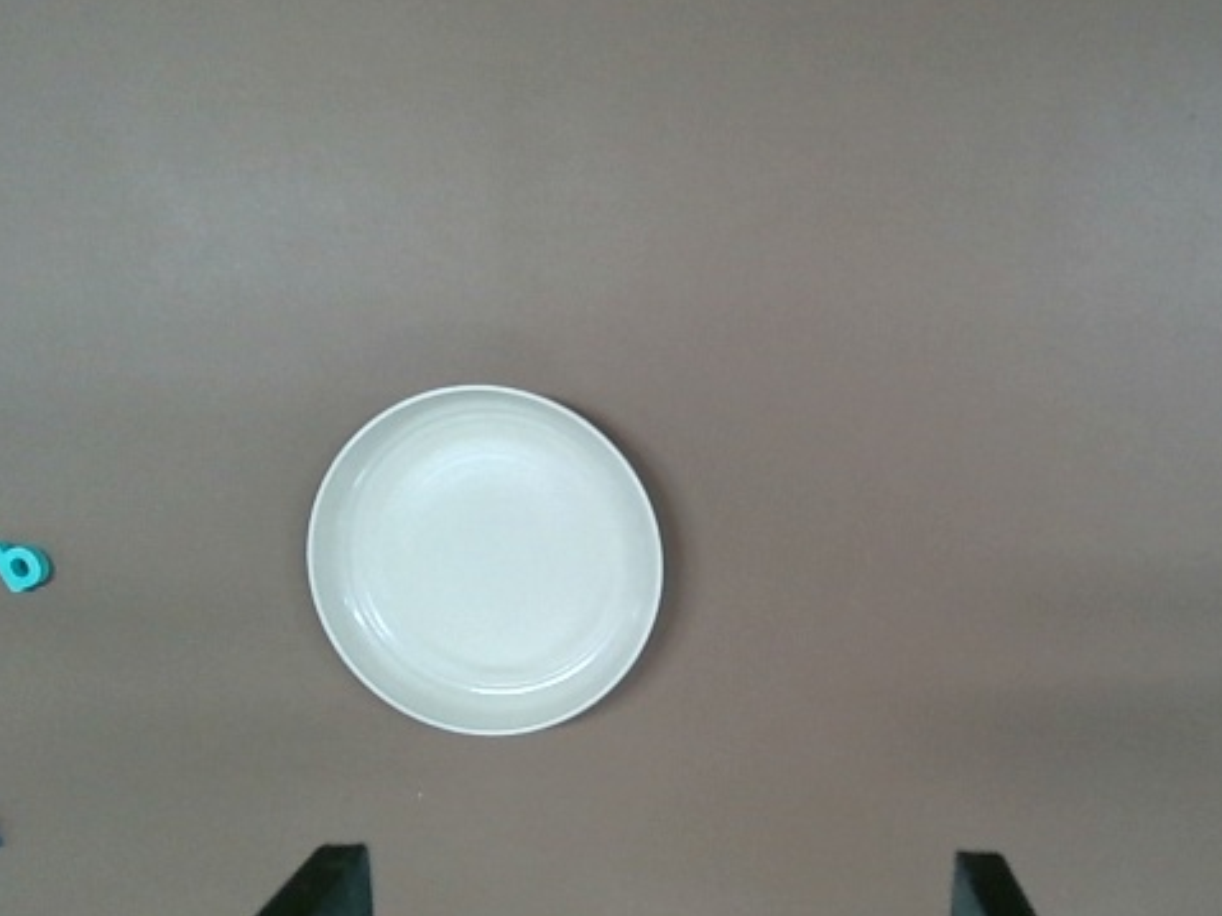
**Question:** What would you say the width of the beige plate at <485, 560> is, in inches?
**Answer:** Around 7.9 inches across.

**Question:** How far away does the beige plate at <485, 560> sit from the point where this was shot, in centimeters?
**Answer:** About 56.5 centimeters.

